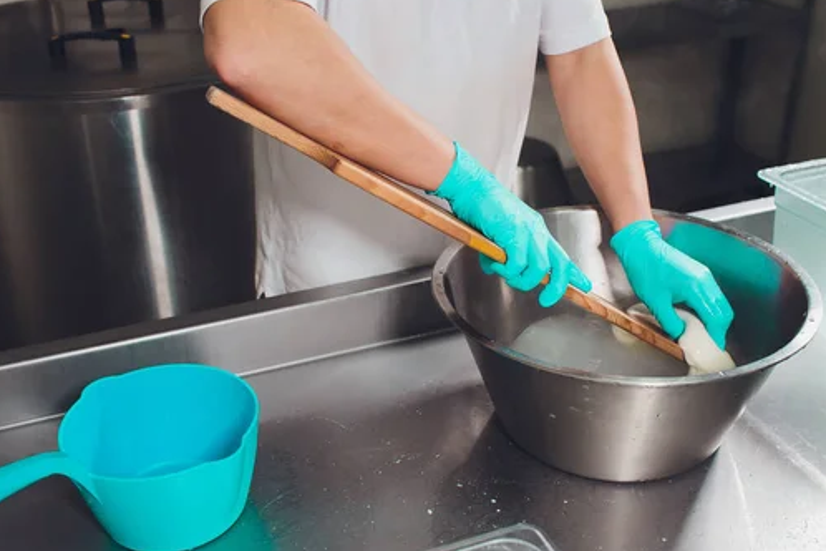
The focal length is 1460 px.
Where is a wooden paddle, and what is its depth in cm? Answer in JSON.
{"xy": [423, 209], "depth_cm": 137.9}
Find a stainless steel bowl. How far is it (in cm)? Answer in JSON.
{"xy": [616, 400], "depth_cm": 131.8}
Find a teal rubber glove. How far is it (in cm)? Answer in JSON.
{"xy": [510, 231], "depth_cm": 146.0}
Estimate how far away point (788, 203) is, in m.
1.663
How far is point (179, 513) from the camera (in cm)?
129.5
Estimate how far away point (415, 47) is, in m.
1.685
